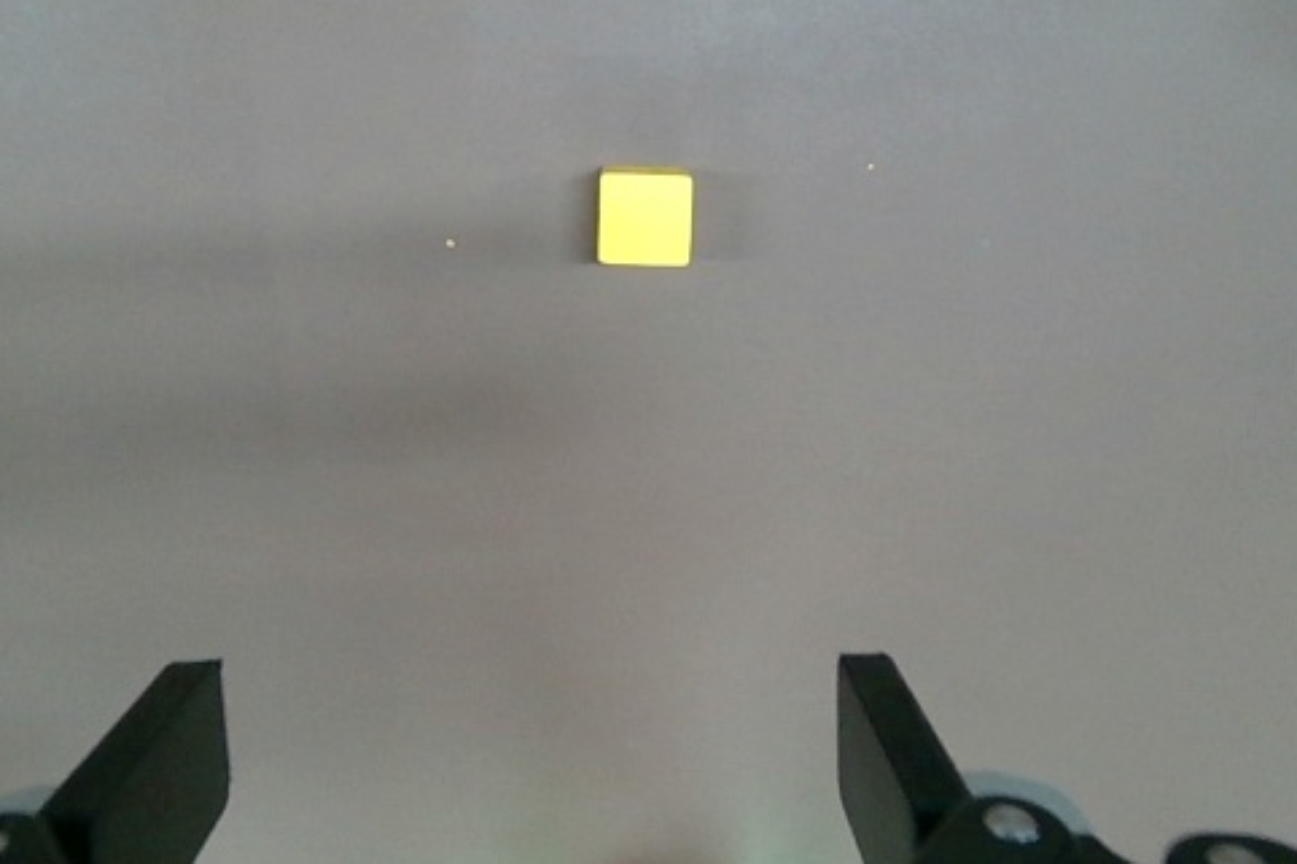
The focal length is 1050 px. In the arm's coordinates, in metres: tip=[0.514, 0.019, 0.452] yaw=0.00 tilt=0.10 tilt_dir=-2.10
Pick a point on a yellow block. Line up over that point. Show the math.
Yellow block: pixel (644, 216)
Going straight down, the gripper lands at: (611, 256)
Offset right in the picture ≈ 0.018 m
Offset up in the picture ≈ 0.021 m
Picture right, in the arm's axes = (cos(yaw), sin(yaw)) = (cos(0.00), sin(0.00)) = (1.000, 0.000)
Picture up, in the arm's axes = (-sin(yaw), cos(yaw)) = (0.000, 1.000)
Move = offset right × picture right + offset up × picture up = 0.018 × (1.000, 0.000) + 0.021 × (0.000, 1.000) = (0.018, 0.021) m
Goal = tip + move = (0.514, 0.019) + (0.018, 0.021) = (0.532, 0.040) m
Length of the move = √(0.018² + 0.021²) = 0.028 m
Lined up already (within 0.02 m)? 0.028 ≥ 0.02, so no
